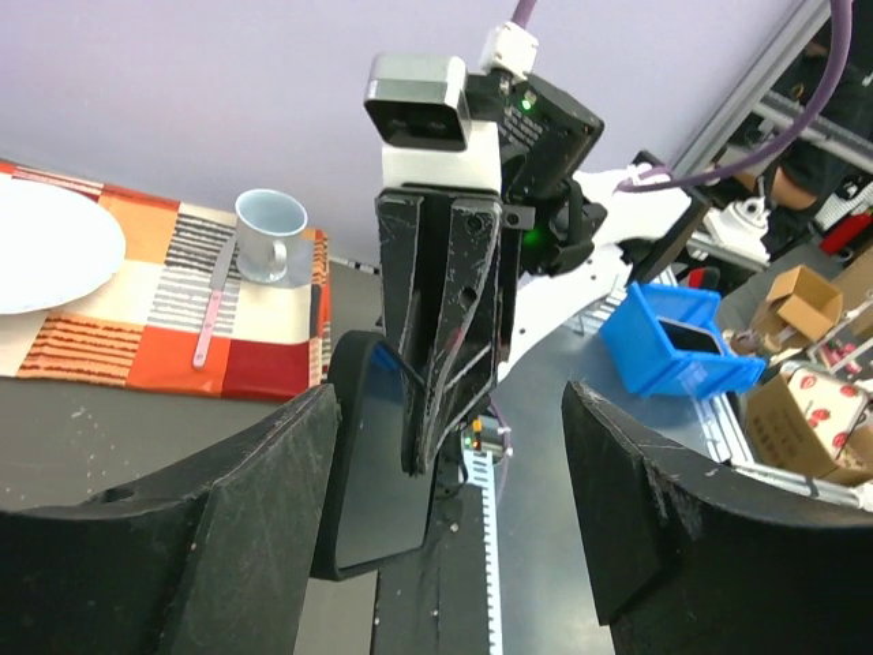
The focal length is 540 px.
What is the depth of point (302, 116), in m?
0.692
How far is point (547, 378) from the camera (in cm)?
79.4
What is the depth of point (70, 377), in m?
0.517
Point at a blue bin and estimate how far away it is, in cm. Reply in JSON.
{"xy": [652, 367], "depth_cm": 79.2}
